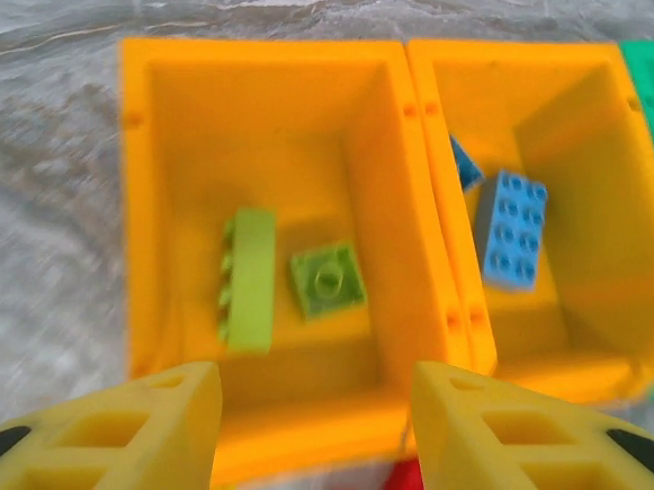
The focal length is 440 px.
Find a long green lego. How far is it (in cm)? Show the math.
Position in the image: (250, 293)
Edges: (245, 350), (251, 208)
Size in the image = √((251 − 245)² + (350 − 208)²) = 142 px
Physical size ≈ 6.4 cm
Distance from the camera = focal length × physical size / size in the image = 440 × 6.4 / 142 = 19.8 cm
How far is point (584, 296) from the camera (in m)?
0.246
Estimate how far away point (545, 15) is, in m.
0.327
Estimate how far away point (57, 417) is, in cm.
6.7
